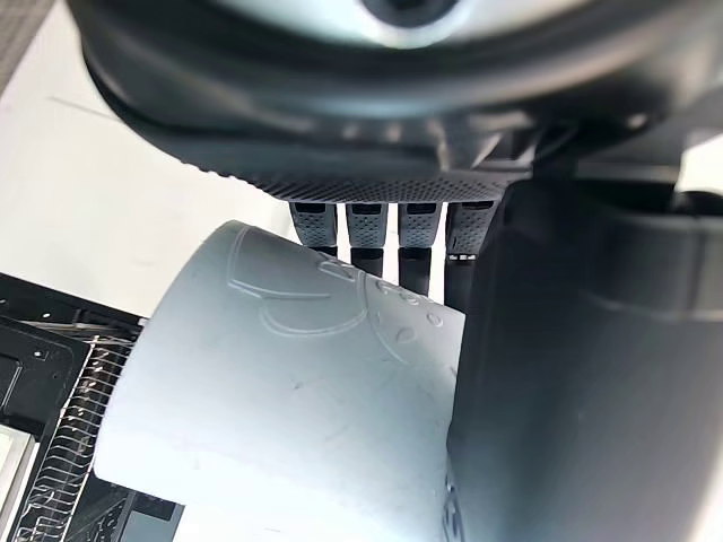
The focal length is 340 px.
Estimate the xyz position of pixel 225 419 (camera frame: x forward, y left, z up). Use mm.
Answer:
(67, 30, -26)

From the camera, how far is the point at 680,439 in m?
0.039

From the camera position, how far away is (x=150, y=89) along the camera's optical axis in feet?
0.151

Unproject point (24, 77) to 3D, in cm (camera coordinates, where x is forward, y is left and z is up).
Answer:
(71.7, 77.9, 47.1)

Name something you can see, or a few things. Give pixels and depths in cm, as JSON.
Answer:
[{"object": "cup", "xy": [282, 395], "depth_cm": 6.8}]

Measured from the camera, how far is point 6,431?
1.291 ft

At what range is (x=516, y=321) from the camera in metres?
0.048

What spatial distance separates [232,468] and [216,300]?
0.034 m

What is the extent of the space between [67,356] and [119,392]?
54.2 centimetres

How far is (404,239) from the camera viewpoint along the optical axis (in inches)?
4.83

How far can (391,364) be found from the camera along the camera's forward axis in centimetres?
7.5

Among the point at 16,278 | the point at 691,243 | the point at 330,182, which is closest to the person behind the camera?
the point at 691,243

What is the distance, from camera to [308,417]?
0.224ft

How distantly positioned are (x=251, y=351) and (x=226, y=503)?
0.031 metres

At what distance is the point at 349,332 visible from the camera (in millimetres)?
76

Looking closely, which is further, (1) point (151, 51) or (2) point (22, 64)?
(2) point (22, 64)

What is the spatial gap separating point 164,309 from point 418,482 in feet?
0.202

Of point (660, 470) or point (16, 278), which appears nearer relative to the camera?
point (660, 470)
